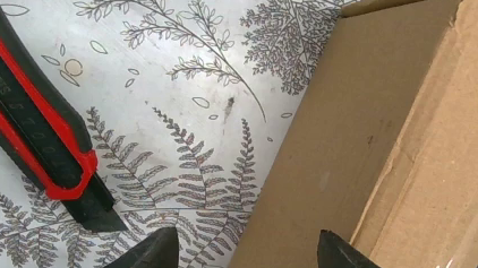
[request] What is the forward (approach-axis) distance from the jaw tips to the small brown corrugated-cardboard express box seen at (443, 81) (m)?
[reply] approx. 0.033 m
[request] The small brown corrugated-cardboard express box seen at (443, 81): left or right of the hand?
[reply] right
